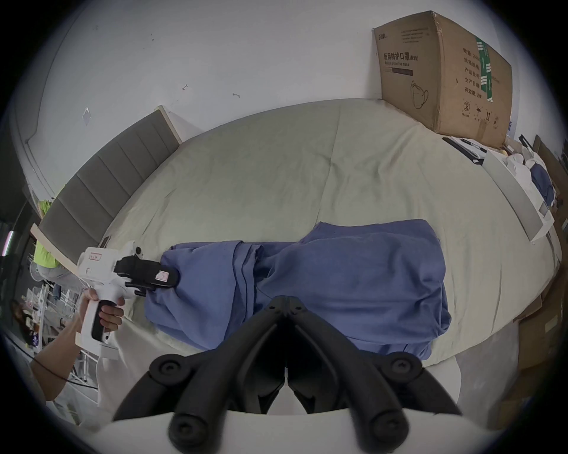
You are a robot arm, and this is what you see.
> I'd like to know the distance between the spot at pixel (155, 287) and the spot at pixel (338, 111). In inches, please.
around 34 in
> Is it the case that the spot at pixel (155, 287) lies farther from the camera than the spot at pixel (375, 99)?
no
> Camera distance of the spot at pixel (338, 111) in inches?
around 24 in
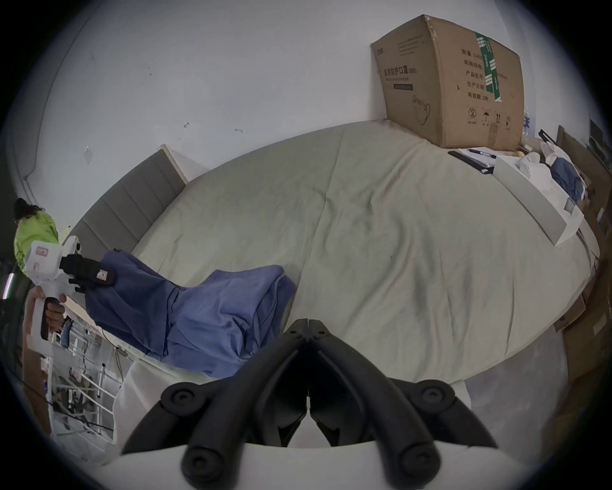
> I'd like to know the distance between the spot at pixel (461, 233) and the spot at pixel (296, 87). In inches, please.
around 43 in
> Is it the case that the spot at pixel (461, 233) lies farther from the camera than the spot at pixel (296, 87)?
no
> Camera distance of the spot at pixel (190, 179) in inches?
around 47 in
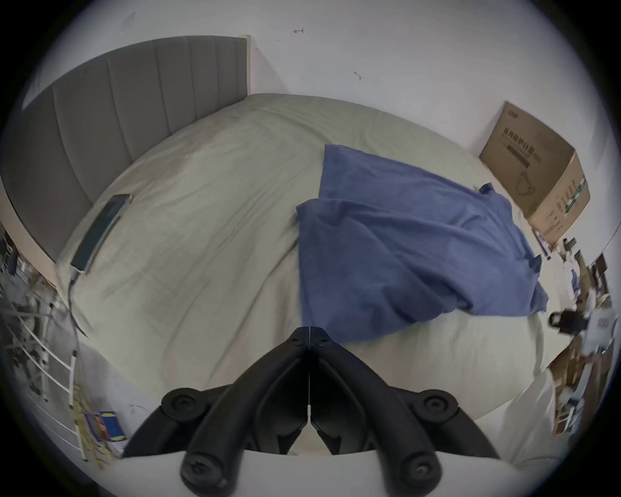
> I'd like to know the distance between the spot at pixel (193, 281) and the spot at pixel (356, 153). In inches, please.
around 14 in
> Is it the case that the spot at pixel (229, 161) lies farther from the camera than the spot at pixel (193, 281)?
yes
> Camera distance of the spot at pixel (356, 153) in inches?
around 13 in
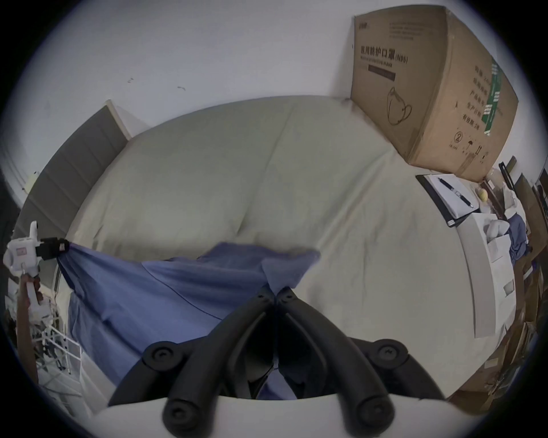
> I'd like to know the distance between the spot at pixel (181, 218) and the spot at pixel (324, 294). In inches, please.
around 12 in
> Is it the case that the spot at pixel (277, 116) lies farther from the camera than the spot at pixel (324, 294)?
yes
> Camera distance of the spot at pixel (326, 125) in inches?
around 18 in
